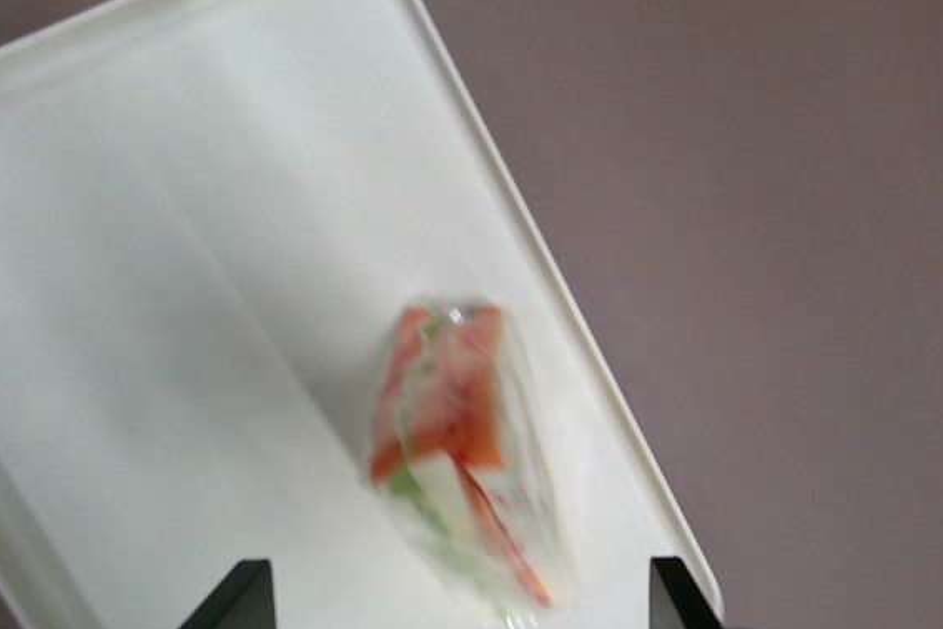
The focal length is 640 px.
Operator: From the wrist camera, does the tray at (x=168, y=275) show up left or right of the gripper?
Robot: left
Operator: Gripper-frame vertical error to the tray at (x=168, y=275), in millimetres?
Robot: 67 up
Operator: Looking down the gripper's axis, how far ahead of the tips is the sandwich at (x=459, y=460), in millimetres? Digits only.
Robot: 62
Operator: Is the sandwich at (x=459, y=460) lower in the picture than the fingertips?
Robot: no
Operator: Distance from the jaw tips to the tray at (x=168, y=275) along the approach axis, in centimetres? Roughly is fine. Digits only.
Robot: 13
